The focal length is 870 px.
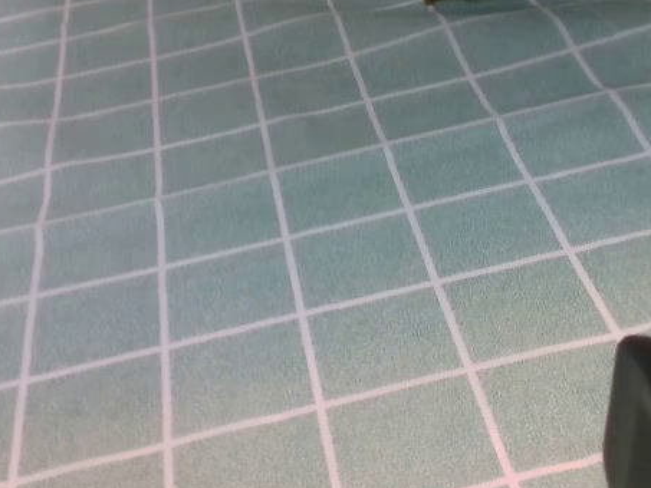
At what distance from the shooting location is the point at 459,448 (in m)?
0.25

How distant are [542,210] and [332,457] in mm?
122

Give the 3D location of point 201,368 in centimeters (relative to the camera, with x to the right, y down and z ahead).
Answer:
(-4.0, 4.1, 28.7)

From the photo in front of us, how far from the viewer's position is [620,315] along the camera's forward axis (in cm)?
27.6

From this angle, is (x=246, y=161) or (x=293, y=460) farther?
(x=246, y=161)

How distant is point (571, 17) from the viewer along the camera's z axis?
15.88 inches

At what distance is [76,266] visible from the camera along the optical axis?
1.091ft

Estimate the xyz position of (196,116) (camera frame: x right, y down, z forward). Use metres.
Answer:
(-0.058, -0.057, 0.393)

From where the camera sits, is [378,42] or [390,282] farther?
[378,42]

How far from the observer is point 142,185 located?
0.36 m

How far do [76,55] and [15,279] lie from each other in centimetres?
16.0

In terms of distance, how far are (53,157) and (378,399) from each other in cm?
19.9

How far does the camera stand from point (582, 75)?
14.59 inches

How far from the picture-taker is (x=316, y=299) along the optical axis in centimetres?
30.1

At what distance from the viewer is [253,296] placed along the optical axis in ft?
1.01

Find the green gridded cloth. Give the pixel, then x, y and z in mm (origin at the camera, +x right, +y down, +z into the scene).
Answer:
(252, 221), at (-28, -9, 335)

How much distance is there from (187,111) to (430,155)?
0.389 feet
